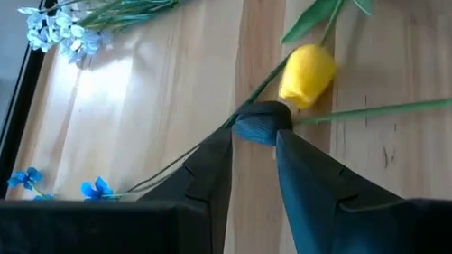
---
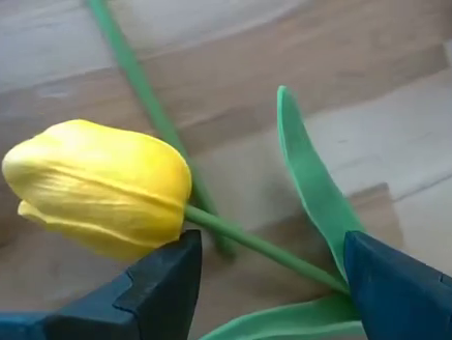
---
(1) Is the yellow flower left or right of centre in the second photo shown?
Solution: left
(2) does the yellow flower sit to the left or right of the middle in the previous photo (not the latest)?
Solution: right
